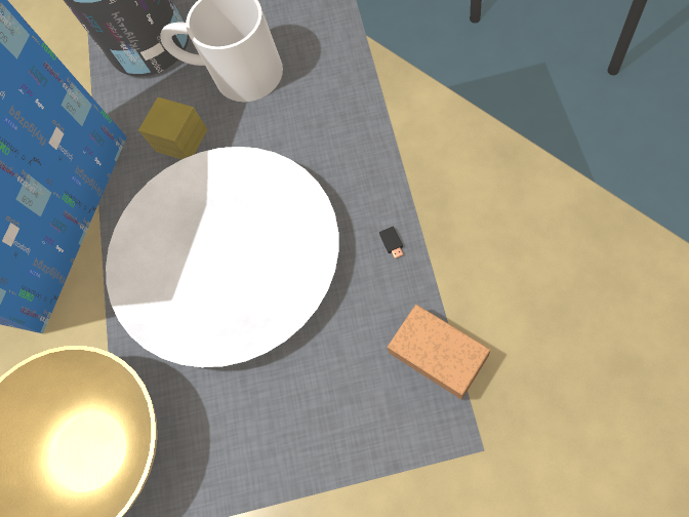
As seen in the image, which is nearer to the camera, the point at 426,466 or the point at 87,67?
the point at 426,466

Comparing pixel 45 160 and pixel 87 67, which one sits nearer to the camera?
pixel 45 160

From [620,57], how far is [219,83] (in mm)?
1177

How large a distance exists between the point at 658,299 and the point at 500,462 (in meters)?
0.182

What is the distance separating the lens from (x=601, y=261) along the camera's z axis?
498 mm

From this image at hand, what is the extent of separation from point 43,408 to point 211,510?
159mm

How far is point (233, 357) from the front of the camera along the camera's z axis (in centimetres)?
49.5

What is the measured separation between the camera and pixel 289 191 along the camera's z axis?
55.1cm

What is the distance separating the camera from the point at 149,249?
55.5 centimetres

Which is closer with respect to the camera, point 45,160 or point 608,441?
point 608,441

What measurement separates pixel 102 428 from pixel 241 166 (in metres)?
0.246

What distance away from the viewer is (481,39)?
1584 mm

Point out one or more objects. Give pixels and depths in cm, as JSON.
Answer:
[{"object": "bowl", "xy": [58, 439], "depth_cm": 50.9}, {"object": "plug", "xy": [392, 241], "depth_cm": 52.7}, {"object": "box", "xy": [439, 351], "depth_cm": 46.7}, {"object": "plate", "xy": [221, 256], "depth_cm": 54.7}]

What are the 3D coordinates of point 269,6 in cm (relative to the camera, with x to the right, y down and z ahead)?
(-7.7, -26.1, 65.1)

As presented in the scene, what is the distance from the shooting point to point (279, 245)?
543mm

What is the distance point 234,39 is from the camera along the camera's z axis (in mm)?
620

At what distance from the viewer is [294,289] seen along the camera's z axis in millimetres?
520

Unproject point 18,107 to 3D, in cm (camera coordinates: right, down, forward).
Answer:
(-24.1, -11.2, 48.0)
